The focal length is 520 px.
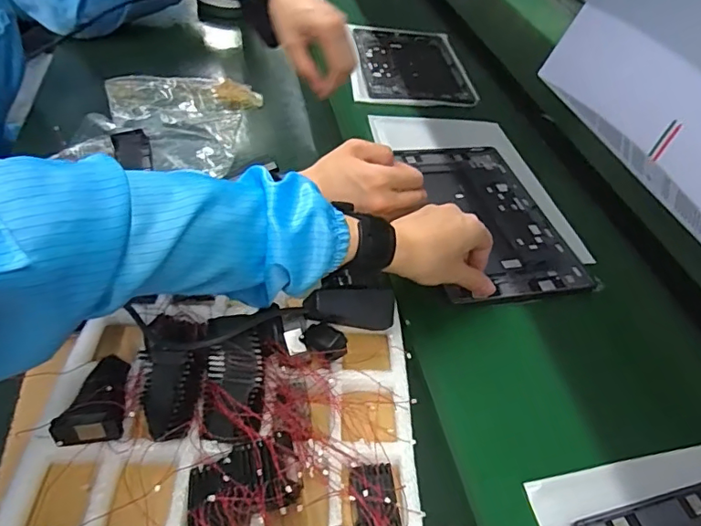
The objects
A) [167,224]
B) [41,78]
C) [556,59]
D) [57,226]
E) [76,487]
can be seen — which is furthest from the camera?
[41,78]

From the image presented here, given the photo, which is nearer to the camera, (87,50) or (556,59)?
(556,59)

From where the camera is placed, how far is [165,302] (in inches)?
16.76

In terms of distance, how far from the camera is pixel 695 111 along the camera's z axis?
1.493ft

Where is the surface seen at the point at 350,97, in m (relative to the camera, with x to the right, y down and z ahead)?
(0.001, -0.244, 0.761)

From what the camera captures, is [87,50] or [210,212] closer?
[210,212]

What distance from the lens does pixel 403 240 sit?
422 millimetres

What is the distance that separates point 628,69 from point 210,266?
18.56 inches

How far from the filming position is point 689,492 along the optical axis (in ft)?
1.272

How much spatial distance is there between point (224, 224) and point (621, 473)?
34.6cm

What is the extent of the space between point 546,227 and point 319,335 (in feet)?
1.086

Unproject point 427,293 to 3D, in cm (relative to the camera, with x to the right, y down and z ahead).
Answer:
(7.3, 2.9, 49.0)

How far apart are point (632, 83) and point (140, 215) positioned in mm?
493

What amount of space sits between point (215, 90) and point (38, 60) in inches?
11.83

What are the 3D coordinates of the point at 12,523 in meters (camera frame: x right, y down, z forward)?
(-0.198, 0.153, 0.302)

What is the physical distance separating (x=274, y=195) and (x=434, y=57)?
0.655 metres

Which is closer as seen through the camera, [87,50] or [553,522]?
[553,522]

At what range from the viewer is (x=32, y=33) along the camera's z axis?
3.109 ft

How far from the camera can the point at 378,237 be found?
40.0 cm

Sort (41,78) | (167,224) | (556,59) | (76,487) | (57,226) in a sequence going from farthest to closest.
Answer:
(41,78), (556,59), (76,487), (167,224), (57,226)

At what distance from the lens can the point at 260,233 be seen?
33.8 cm

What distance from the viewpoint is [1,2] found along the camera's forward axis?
557mm

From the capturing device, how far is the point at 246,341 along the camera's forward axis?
0.370m
